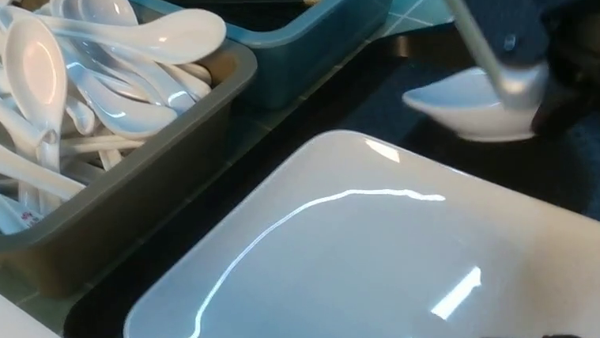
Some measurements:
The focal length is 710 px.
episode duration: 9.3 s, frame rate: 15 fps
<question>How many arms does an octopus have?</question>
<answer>Eight</answer>
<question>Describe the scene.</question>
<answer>A shiny, pale plate with rounded corners lies on a black tray, and a dark gripper at the upper right is by a small white piece of tableware. To the left, a grey-brown bin is full of white spoons, with a blue bin behind it. Part of a tiled surface shows beneath them.</answer>
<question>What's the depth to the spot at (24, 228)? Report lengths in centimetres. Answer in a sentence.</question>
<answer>The depth is 40.5 centimetres.</answer>
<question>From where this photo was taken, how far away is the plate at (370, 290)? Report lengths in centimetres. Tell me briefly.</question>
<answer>Approximately 43.5 centimetres.</answer>
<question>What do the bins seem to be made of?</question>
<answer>Plastic</answer>
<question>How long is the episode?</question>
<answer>9.3 s</answer>
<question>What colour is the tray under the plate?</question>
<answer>Black</answer>
